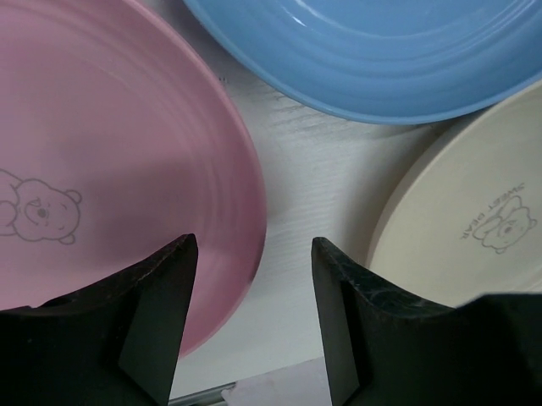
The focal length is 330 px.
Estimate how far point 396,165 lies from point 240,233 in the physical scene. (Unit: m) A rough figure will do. About 0.09m
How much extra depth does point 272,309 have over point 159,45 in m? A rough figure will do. About 0.10m
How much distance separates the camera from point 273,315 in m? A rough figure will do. About 0.21m
